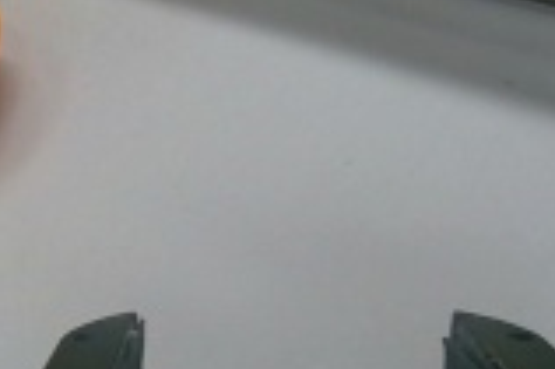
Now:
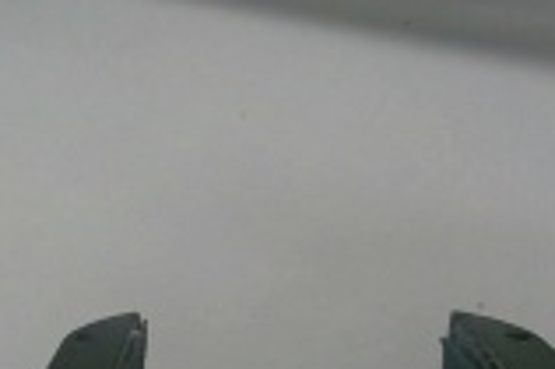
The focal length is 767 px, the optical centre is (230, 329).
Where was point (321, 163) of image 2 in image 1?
[427, 217]
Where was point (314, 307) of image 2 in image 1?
[421, 362]
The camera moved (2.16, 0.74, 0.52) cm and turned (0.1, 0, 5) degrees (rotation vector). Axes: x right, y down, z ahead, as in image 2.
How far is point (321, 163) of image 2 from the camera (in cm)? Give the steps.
Match in image 1: (427, 217)
Lens distortion: small
With the camera's turn undone = (427, 217) rotated by (-0.1, 0, -5) degrees = (416, 202)
Shift in x = 416 - 321 = 95 px
Pixels from centre = 416 - 230 = 186 px
Depth = (focal length * move right - pixels from centre * move ahead) / shift = (767 * 2.16 - 186 * 0.52) / 95 = (1656.72 - 96.72) / 95 = 1560 / 95 = 16.4 cm
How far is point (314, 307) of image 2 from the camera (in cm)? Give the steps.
Match in image 1: (421, 362)
Lens distortion: small
With the camera's turn undone = (421, 362) rotated by (-0.1, 0, -5) degrees = (423, 347)
Shift in x = 423 - 314 = 109 px
Pixels from centre = 423 - 230 = 193 px
Depth = (focal length * move right - pixels from centre * move ahead) / shift = (767 * 2.16 - 193 * 0.52) / 109 = (1656.72 - 100.36) / 109 = 1556.36 / 109 = 14.3 cm
